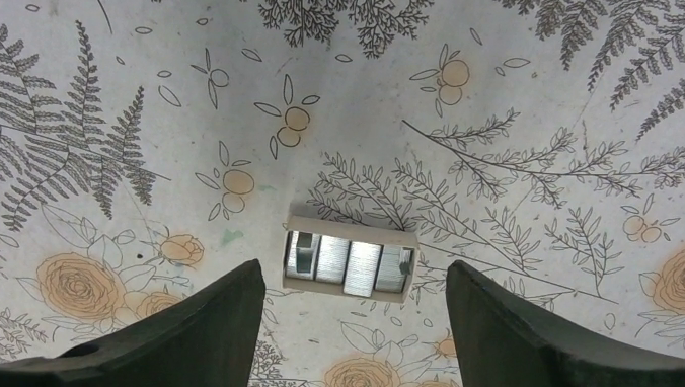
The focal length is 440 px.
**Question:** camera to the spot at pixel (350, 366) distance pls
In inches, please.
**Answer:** It's roughly 8.9 in from the lens.

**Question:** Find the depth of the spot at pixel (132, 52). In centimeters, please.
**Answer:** The spot at pixel (132, 52) sits about 16.1 cm away.

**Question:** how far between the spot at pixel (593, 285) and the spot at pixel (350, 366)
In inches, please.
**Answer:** About 5.0 in apart.

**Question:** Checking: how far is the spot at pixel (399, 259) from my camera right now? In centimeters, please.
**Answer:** Around 18.6 cm.

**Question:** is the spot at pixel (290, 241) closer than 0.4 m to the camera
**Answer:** Yes.

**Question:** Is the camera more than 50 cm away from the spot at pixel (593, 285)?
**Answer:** No.

